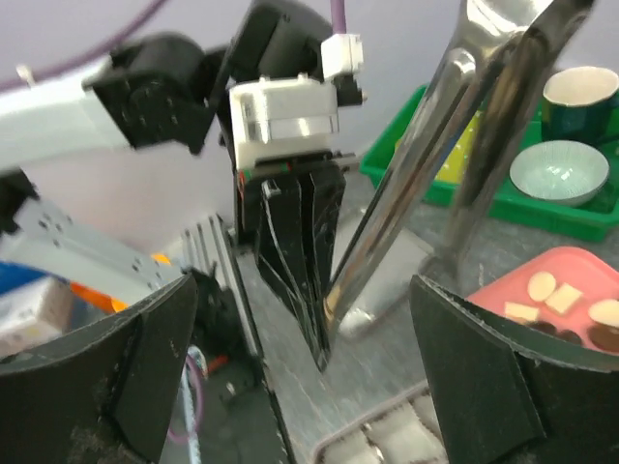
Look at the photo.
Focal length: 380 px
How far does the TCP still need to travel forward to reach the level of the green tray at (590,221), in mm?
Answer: 208 millimetres
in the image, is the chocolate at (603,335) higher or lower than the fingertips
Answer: lower
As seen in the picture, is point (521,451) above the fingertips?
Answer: nope
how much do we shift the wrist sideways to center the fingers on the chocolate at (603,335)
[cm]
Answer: right: 31.3 centimetres
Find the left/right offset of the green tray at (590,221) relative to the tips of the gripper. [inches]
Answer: right: 13.0 inches
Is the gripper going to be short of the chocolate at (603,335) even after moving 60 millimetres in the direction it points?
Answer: yep
